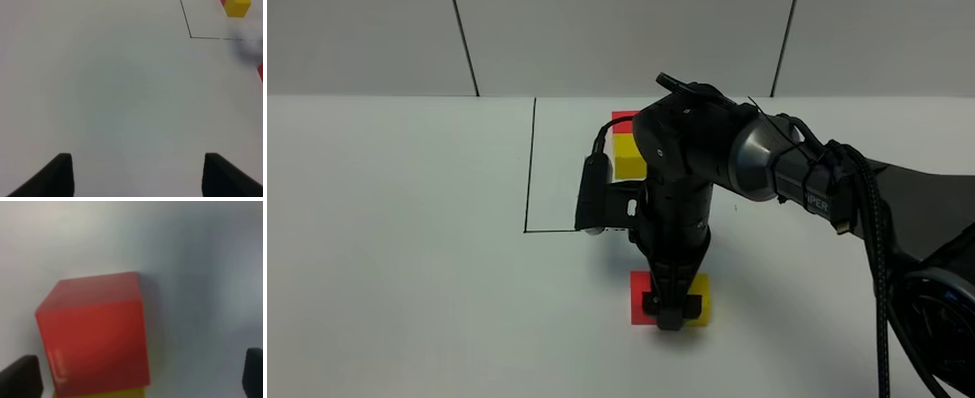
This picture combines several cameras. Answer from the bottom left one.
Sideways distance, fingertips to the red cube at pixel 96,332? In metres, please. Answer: Something like 0.018 m to the left.
